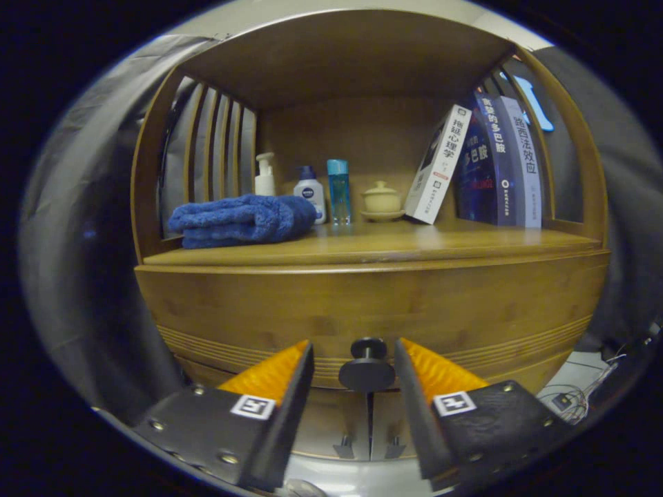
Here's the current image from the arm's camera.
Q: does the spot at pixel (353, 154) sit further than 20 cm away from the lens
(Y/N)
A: Y
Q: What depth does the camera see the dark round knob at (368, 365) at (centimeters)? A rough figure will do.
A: About 11 cm
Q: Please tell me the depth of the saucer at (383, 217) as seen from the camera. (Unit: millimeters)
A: About 379 mm
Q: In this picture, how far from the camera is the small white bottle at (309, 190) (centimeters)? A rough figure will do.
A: About 42 cm
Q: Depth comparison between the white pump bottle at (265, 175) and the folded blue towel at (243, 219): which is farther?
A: The white pump bottle
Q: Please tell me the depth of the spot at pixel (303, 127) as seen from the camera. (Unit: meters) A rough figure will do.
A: About 0.47 m
